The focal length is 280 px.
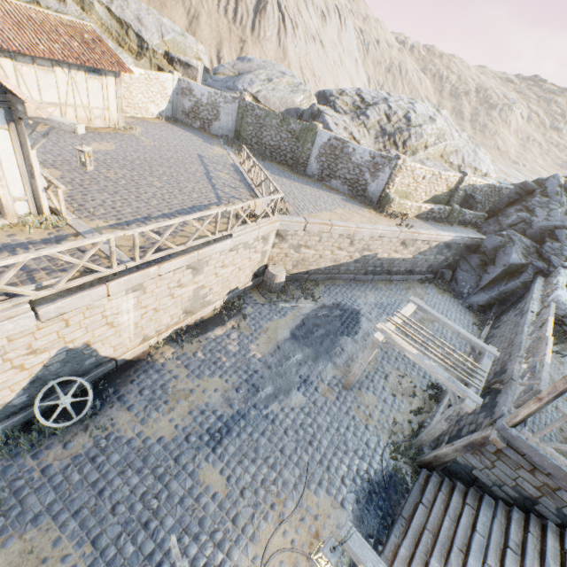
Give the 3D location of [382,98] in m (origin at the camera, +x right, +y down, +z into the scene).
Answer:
(9.14, -17.08, 26.22)

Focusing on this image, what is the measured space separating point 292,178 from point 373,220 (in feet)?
20.0

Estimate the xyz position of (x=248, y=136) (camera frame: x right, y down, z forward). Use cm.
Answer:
(-267, -1119, 2164)

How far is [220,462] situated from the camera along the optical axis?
24.5 feet

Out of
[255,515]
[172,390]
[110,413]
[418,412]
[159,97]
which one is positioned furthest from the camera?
[159,97]

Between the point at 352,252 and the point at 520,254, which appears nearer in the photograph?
the point at 352,252

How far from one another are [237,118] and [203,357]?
1910 cm

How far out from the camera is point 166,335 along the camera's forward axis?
998cm

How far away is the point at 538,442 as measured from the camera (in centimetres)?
630

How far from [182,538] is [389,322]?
7.70m

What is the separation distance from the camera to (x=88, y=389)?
25.1 feet

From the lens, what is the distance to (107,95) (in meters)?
15.9

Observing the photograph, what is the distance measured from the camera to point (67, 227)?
8.30m

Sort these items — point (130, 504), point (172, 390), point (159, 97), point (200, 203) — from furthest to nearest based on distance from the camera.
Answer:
point (159, 97)
point (200, 203)
point (172, 390)
point (130, 504)

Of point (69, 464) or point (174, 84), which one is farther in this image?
point (174, 84)

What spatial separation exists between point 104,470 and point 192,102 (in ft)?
80.1

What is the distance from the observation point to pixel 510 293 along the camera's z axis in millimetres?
16844

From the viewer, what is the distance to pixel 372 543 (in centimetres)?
695

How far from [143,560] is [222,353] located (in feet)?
17.9

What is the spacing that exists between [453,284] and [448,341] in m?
6.03

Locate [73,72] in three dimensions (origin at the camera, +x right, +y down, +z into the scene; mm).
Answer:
(-10555, -10644, 14281)

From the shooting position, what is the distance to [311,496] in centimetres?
740
